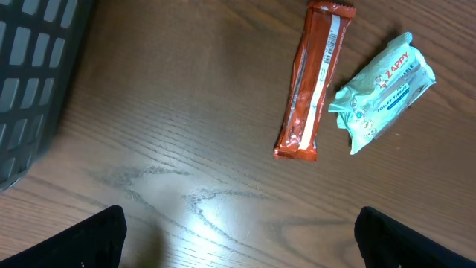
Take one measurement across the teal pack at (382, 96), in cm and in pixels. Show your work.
True size ~ 6.1 cm
Edge pixels: (360, 72), (399, 113)
Size in the image = sqrt((399 - 360)**2 + (113 - 72)**2) = 57 px
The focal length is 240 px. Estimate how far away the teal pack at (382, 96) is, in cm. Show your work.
Distance = focal length * true size / size in the image = 240 * 6.1 / 57 = 25.7 cm
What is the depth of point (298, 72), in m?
0.26
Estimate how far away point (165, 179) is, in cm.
29.2
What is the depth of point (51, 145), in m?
0.28
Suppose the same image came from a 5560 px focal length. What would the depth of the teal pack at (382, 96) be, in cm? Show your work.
Distance = focal length * true size / size in the image = 5560 * 6.1 / 57 = 595.0 cm
